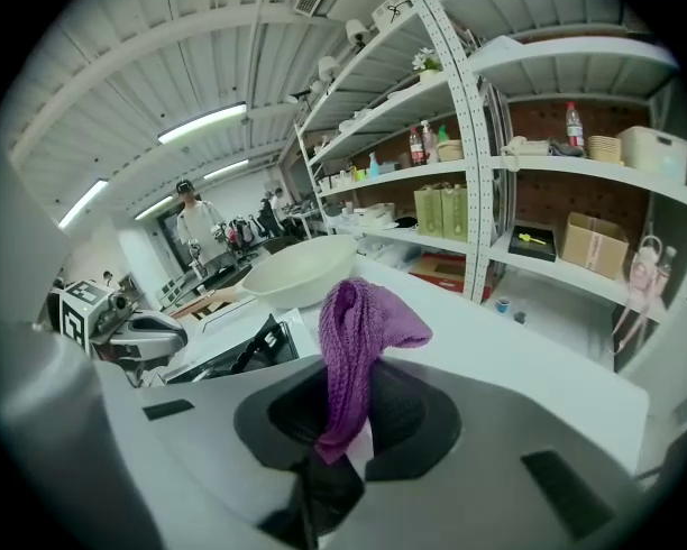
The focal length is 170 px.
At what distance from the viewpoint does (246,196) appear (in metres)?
4.932

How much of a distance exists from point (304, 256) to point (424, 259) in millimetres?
1208

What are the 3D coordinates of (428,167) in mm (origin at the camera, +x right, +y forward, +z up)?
(438, 738, 557)

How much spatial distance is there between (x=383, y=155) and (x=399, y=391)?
2.172m

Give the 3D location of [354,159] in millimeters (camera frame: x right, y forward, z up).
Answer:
(141, 2108, 1611)

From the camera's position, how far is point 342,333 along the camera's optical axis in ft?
0.297

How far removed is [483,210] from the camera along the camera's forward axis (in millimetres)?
608

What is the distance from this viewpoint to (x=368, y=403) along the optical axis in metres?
0.086

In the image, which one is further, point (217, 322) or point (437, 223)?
point (437, 223)

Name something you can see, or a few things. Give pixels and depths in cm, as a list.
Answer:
- cloth [354, 337]: 8.8 cm

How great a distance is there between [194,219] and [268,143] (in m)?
4.157

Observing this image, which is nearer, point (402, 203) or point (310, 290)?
point (310, 290)

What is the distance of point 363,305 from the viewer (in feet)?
0.309

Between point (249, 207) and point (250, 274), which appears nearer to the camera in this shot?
point (250, 274)

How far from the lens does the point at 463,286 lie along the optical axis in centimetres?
99.7

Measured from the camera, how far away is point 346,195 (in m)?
2.535

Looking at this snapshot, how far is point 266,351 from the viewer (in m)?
0.176

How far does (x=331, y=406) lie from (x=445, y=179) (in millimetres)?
1686
